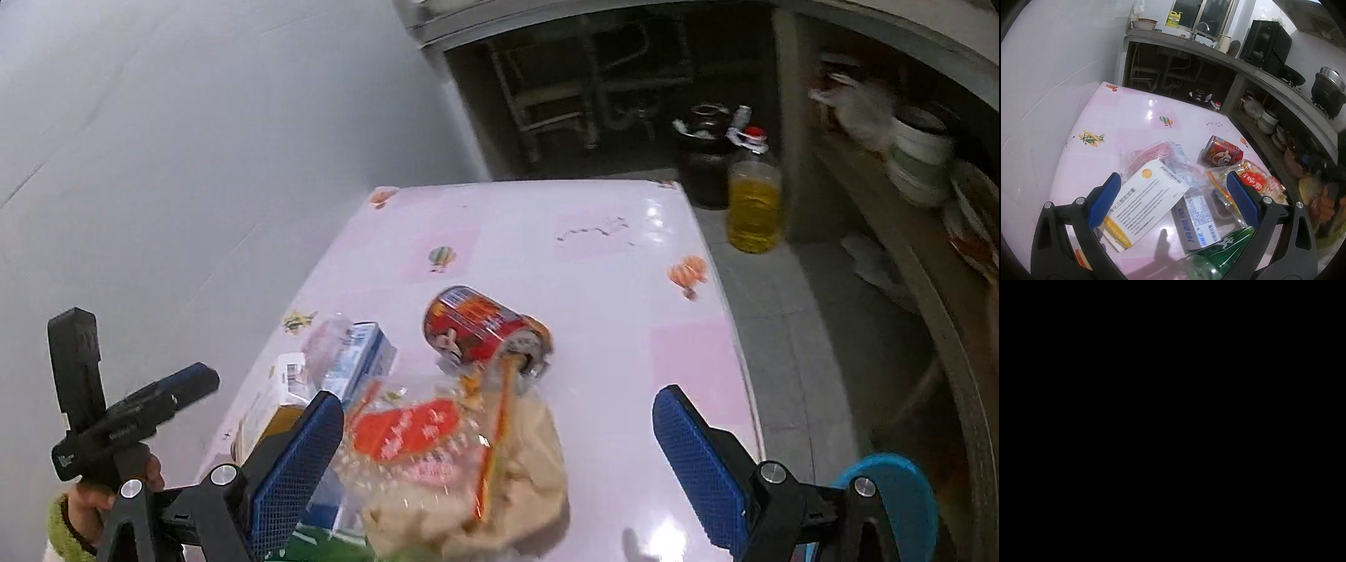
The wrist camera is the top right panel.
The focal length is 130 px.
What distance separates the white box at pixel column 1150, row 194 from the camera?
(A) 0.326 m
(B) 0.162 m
B
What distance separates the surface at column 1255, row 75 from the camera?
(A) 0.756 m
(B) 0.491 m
A
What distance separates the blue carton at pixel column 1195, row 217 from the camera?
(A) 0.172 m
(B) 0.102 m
A
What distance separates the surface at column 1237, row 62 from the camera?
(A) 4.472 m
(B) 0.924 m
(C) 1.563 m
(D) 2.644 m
B
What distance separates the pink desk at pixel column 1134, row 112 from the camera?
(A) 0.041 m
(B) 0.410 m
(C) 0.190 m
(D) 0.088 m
B
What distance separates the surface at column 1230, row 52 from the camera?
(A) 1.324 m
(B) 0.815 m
A
